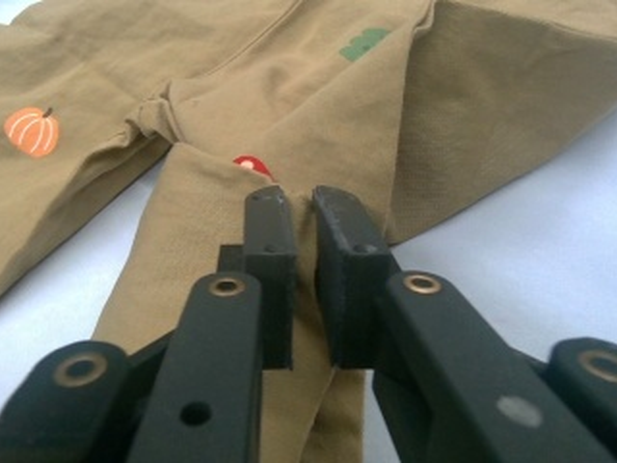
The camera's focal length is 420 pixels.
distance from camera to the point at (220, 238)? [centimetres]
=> The point at (220, 238) sits about 11.4 cm away.
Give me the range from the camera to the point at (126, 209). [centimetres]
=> The depth is 16.6 cm.
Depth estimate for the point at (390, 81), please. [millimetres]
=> Close to 121 mm.
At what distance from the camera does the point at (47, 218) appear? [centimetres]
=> It's about 15.1 cm away.
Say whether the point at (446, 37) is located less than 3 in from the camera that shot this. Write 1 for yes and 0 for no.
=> 0
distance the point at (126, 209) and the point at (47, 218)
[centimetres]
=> Around 2.9 cm.
